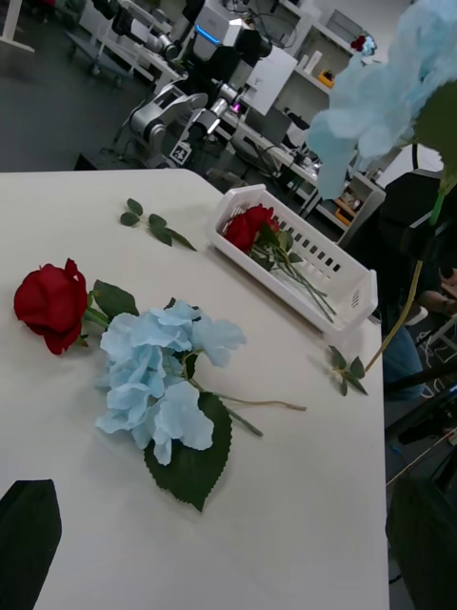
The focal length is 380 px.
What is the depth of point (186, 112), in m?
2.071
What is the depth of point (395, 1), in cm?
431.1
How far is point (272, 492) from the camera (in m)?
0.401
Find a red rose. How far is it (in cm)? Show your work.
Location: (53, 302)
Endpoints: (30, 329), (83, 276)
Span in pixels = √((83 − 30)² + (329 − 276)²) = 75 px
Actual span ≈ 7.6 cm
Depth = focal length × actual span / span in pixels = 380 × 7.6 / 75 = 38.5 cm
